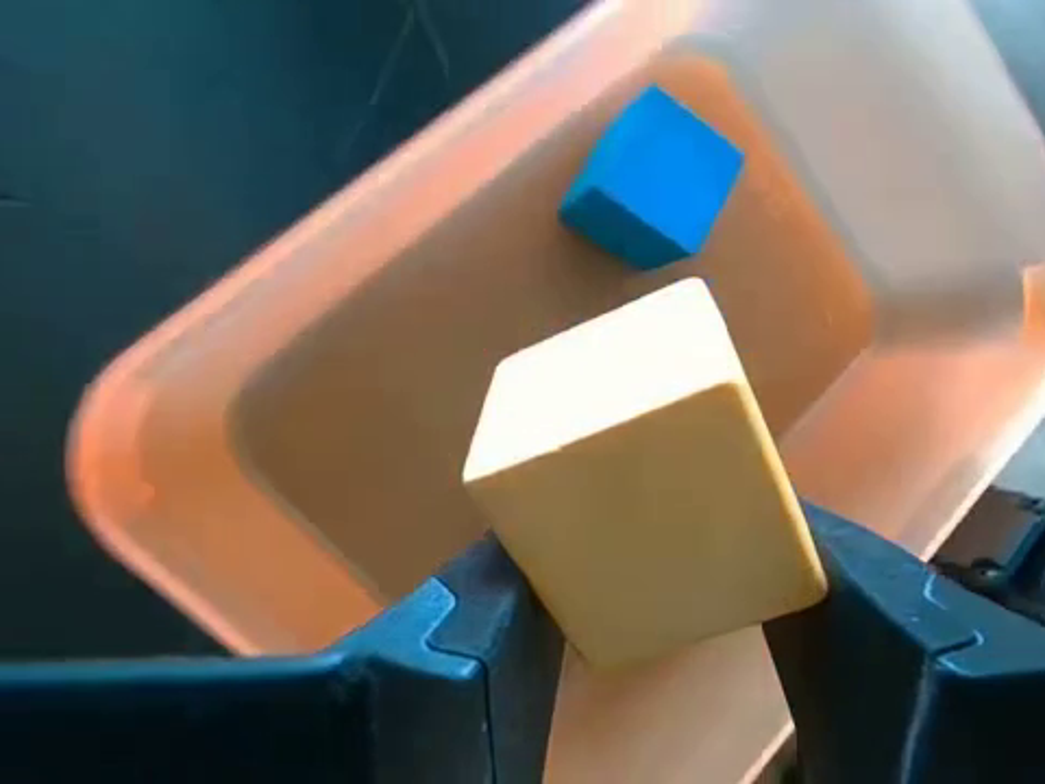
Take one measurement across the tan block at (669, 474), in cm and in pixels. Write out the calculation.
True size ≈ 3.0 cm
Opposite edges: (504, 544), (770, 433)
Size in the image = √((770 - 504)² + (544 - 433)²) = 288 px
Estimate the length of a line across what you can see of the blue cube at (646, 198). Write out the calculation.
True size ≈ 4.0 cm
Opposite edges: (612, 254), (697, 117)
Size in the image = √((697 - 612)² + (254 - 117)²) = 161 px
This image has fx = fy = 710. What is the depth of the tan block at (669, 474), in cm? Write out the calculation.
Depth = focal length × true size / size in the image = 710 × 3.0 / 288 = 7.4 cm
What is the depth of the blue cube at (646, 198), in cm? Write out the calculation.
Depth = focal length × true size / size in the image = 710 × 4.0 / 161 = 17.6 cm
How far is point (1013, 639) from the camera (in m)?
0.06
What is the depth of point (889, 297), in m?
0.23
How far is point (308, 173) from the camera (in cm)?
17.5
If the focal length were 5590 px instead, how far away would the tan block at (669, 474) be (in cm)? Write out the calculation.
Depth = focal length × true size / size in the image = 5590 × 3.0 / 288 = 58.2 cm
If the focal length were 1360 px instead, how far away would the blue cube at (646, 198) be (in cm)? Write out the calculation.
Depth = focal length × true size / size in the image = 1360 × 4.0 / 161 = 33.8 cm
